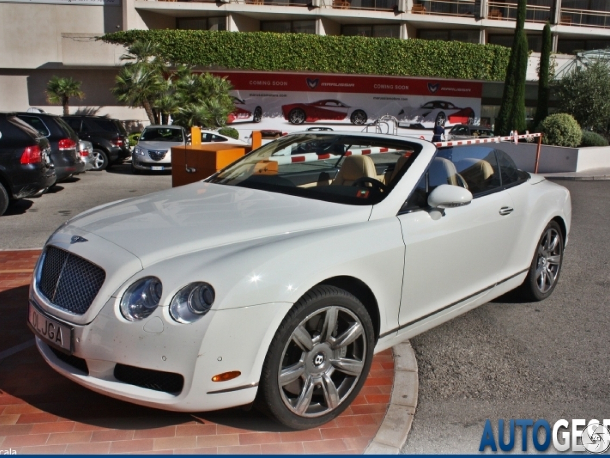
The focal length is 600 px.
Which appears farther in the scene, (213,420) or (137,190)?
(137,190)

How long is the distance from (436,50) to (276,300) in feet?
110

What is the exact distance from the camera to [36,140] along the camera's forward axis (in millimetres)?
9536

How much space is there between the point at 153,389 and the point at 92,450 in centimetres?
45

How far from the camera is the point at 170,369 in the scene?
2953 millimetres

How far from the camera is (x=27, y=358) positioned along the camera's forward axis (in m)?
4.20

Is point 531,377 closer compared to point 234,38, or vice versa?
point 531,377

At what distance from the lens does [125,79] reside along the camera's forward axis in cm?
2865

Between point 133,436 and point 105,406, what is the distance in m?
0.41

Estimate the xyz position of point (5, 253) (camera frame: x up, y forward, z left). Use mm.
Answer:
(-276, 6966, 3427)

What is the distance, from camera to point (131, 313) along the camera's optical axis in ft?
9.88

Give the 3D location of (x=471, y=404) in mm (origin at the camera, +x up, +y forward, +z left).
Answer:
(-1091, 3735, -1035)

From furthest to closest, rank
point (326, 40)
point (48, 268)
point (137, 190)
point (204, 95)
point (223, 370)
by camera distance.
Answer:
point (326, 40)
point (204, 95)
point (137, 190)
point (48, 268)
point (223, 370)

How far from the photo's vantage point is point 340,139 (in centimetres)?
481

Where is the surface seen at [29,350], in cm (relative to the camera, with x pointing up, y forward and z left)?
(-86, 432, 195)

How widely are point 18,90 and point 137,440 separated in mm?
37381

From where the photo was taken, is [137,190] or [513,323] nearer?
[513,323]

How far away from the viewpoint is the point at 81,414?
3461 mm

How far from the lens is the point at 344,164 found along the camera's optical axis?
14.8 feet

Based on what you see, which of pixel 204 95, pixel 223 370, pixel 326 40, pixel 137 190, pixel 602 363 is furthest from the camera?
pixel 326 40

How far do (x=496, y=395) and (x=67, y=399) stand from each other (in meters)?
2.65

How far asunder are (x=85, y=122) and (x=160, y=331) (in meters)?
17.0

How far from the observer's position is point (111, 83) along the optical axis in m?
35.0
